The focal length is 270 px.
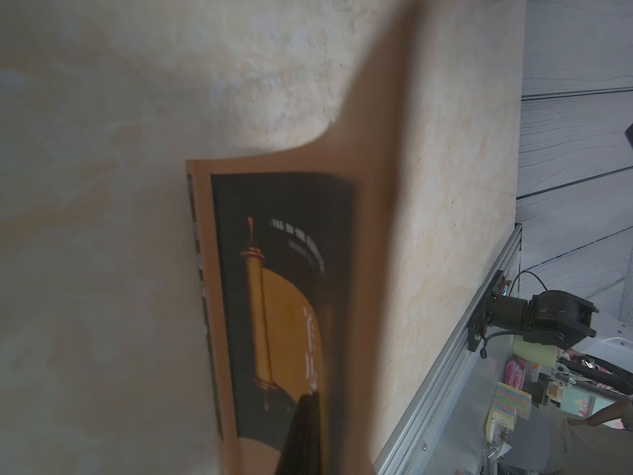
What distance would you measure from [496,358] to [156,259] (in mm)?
857

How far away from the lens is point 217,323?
14.8 centimetres

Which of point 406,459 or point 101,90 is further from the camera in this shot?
point 406,459

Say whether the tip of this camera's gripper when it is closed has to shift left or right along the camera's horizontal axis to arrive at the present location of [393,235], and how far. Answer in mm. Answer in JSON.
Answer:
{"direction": "right", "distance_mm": 80}

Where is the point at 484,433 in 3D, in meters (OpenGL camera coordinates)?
(0.450, -0.494, -0.711)

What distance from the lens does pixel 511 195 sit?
0.632 meters

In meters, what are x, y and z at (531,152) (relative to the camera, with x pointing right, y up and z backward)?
(0.511, 0.189, -0.650)

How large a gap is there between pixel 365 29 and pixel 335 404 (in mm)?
296

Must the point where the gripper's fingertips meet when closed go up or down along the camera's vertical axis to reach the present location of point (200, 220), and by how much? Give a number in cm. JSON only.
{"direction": "up", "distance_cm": 6.1}

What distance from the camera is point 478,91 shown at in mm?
391

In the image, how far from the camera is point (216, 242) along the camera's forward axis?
141 millimetres

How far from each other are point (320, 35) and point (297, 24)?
20 mm

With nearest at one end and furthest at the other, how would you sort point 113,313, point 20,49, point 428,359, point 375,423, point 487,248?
point 20,49, point 113,313, point 375,423, point 428,359, point 487,248

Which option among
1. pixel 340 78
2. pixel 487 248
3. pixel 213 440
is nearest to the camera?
pixel 213 440

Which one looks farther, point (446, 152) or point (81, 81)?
point (446, 152)

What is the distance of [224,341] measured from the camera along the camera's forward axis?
0.152 m

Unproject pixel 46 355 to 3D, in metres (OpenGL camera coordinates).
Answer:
(-0.105, -0.043, -0.099)

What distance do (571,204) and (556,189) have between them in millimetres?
58

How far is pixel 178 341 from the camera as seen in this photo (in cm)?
13.5

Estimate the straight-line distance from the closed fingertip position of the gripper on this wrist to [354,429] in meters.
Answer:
0.220

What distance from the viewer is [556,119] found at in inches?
24.08

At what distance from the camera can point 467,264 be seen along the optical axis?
452 mm

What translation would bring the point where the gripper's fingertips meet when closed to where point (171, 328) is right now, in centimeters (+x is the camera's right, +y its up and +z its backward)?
(-7.2, 0.9, -3.8)

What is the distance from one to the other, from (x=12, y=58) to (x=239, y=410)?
0.182 metres

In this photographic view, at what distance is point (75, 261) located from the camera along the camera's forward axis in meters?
0.103

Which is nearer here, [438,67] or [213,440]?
[213,440]

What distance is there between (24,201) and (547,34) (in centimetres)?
81.2
